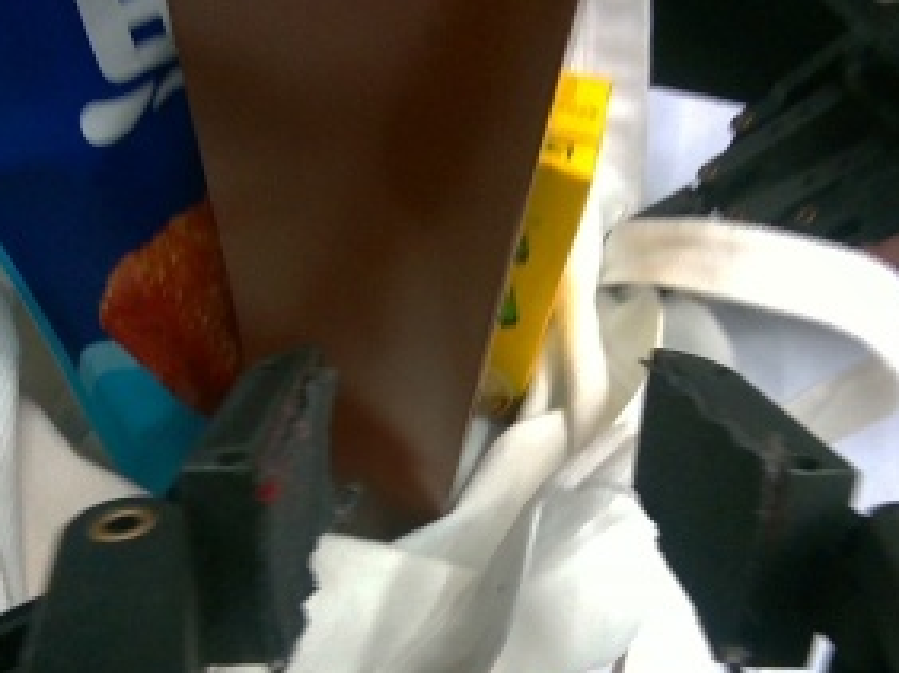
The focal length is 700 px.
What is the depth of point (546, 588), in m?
0.16
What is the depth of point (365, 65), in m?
0.09
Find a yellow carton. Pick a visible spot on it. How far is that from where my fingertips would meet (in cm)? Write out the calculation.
Where the fingertips would meet: at (479, 425), depth ≈ 11.4 cm
Yellow carton: at (578, 119), depth ≈ 16.3 cm
Forward = object depth - fingertip depth = 16.3 - 11.4 = 4.9 cm
Right of the fingertips ≈ 2.8 cm
Down from the fingertips ≈ -6.9 cm
Distance = sqrt(forward^2 + right^2 + down^2) = sqrt(4.9^2 + 2.8^2 + (-6.9)^2) = 8.9 cm
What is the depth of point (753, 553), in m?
0.07
